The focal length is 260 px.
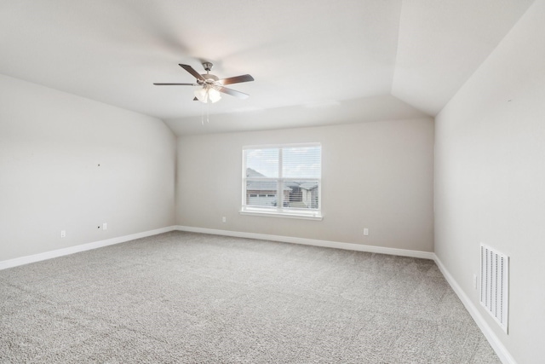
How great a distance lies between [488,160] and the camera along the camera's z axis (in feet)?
7.15

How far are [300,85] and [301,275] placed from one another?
2598mm

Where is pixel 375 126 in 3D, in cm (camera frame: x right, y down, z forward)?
(183, -98, 464)

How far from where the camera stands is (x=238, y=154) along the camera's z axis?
230 inches

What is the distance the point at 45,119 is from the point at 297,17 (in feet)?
13.6

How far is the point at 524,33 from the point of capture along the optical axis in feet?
5.47

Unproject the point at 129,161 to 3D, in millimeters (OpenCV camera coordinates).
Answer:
(-2882, -413, 5312)

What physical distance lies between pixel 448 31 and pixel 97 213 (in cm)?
556

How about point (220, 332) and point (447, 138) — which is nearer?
point (220, 332)

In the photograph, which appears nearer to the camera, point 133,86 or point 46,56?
point 46,56

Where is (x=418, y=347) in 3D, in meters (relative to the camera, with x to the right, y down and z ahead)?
(1.12, 1.26, 2.01)

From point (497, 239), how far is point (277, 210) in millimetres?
3910

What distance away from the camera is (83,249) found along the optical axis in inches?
179

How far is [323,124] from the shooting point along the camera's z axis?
5008mm

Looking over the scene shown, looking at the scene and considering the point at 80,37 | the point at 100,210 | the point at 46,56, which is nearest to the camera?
the point at 80,37

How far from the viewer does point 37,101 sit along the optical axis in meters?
3.91

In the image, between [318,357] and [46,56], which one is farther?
[46,56]

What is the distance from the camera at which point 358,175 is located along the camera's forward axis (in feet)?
15.7

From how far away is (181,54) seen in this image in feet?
9.21

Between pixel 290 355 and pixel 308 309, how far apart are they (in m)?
0.75

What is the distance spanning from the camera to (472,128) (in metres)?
2.55

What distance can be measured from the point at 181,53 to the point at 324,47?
1.48m

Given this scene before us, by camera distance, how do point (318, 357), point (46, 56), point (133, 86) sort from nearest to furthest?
1. point (318, 357)
2. point (46, 56)
3. point (133, 86)
